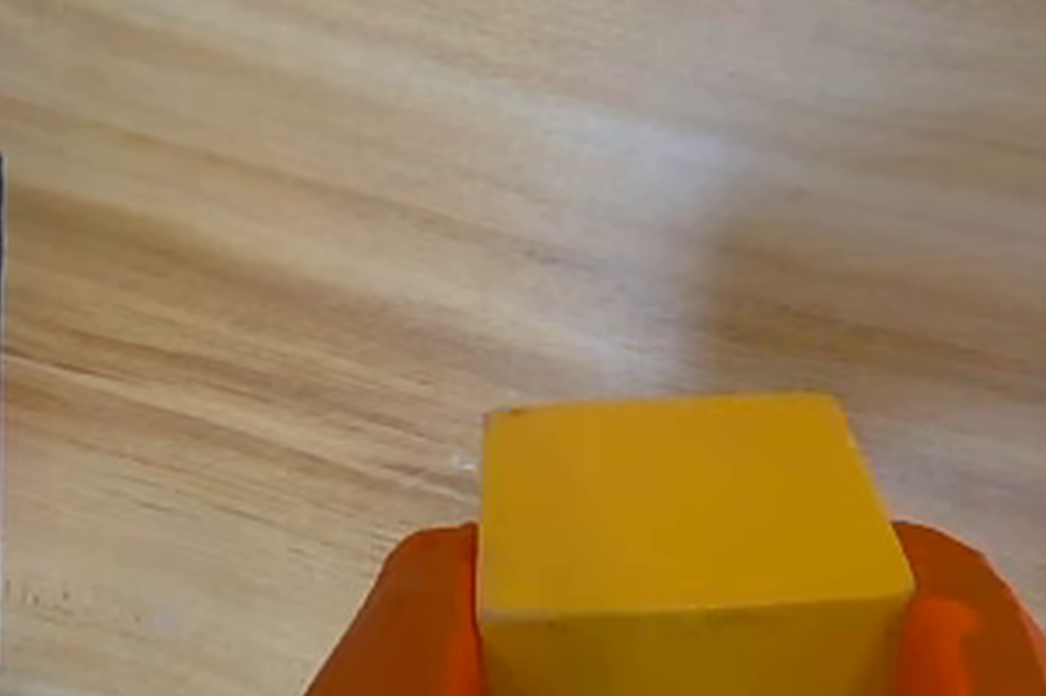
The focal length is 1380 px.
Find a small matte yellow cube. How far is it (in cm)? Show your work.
Location: (687, 564)
Edges: (489, 660), (891, 646)
Apparent span = √((891 - 489)² + (660 - 646)²) = 402 px
Actual span ≈ 3.8 cm
Depth = focal length · actual span / apparent span = 1380 · 3.8 / 402 = 13.0 cm
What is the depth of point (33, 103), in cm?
21.8
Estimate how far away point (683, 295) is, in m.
0.205
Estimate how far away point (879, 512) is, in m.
0.135
